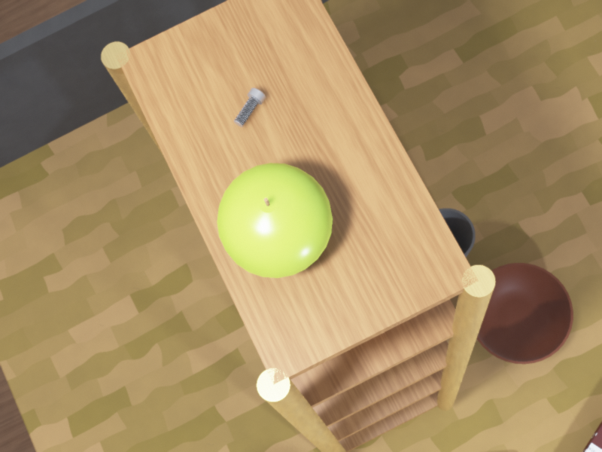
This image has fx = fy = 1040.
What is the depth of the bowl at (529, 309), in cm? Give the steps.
Physical span ~ 12.6 cm
Edges: (517, 363), (539, 267)
Apparent span = sqrt((539 - 517)**2 + (363 - 267)**2) = 98 px
Depth = focal length * physical span / apparent span = 1040 * 12.6 / 98 = 133.7 cm
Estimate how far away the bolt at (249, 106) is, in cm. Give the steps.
Physical span ~ 2.9 cm
Edges: (237, 124), (260, 90)
Apparent span = sqrt((260 - 237)**2 + (124 - 90)**2) = 41 px
Depth = focal length * physical span / apparent span = 1040 * 2.9 / 41 = 73.6 cm
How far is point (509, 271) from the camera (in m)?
1.33
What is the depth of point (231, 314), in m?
1.39
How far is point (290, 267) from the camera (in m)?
0.66
